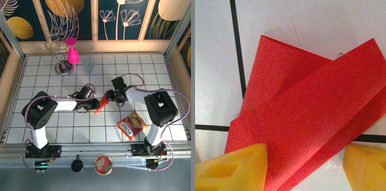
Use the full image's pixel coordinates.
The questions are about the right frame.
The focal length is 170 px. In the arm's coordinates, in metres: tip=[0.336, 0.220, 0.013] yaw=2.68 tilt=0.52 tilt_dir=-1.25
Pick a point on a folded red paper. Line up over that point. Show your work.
Folded red paper: pixel (312, 113)
Going straight down, the gripper lands at: (307, 151)
Gap right in the picture ≈ 0.008 m
Gap up in the picture ≈ 0.025 m
Picture right, in the arm's axes = (cos(yaw), sin(yaw)) = (cos(2.68), sin(2.68)) = (-0.895, 0.445)
Picture up, in the arm's axes = (-sin(yaw), cos(yaw)) = (-0.445, -0.895)
Move = gap right · picture right + gap up · picture up = 0.008 · (-0.895, 0.445) + 0.025 · (-0.445, -0.895) = (-0.018, -0.019) m
Target = tip + move = (0.336, 0.220) + (-0.018, -0.019) = (0.318, 0.201) m
Length of the move = √((-0.018)² + (-0.019)²) = 0.026 m
Lined up already (within 0.02 m)? 0.026 ≥ 0.02, so no
